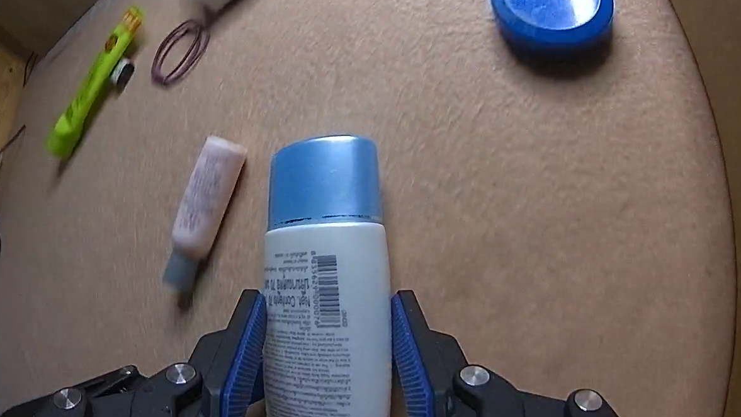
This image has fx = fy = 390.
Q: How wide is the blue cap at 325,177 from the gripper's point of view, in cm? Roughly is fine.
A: 4
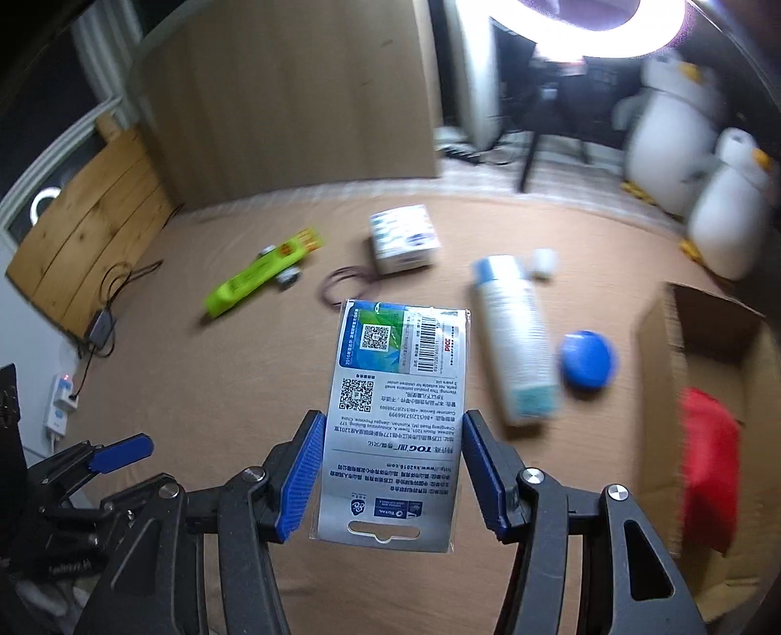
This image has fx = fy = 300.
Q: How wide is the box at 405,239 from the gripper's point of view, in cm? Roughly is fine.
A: 6
